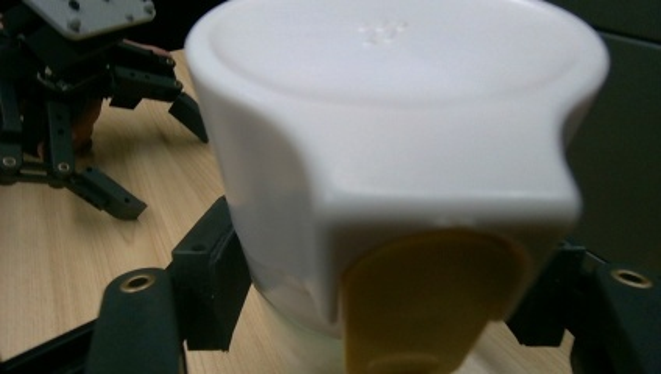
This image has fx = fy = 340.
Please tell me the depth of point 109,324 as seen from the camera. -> Roughly 2 in.
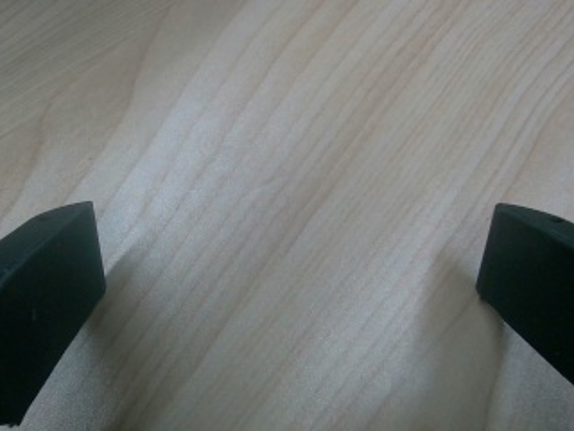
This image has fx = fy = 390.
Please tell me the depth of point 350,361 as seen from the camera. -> Roughly 4 in.
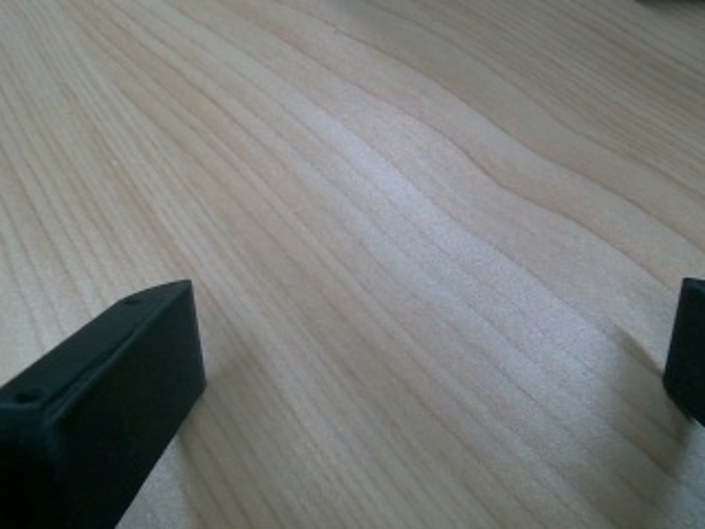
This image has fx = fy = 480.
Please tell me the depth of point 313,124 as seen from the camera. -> Roughly 6 in.
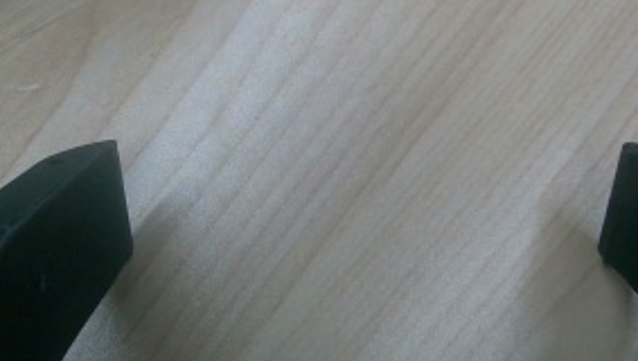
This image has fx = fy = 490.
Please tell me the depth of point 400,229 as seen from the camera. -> Roughly 4 in.
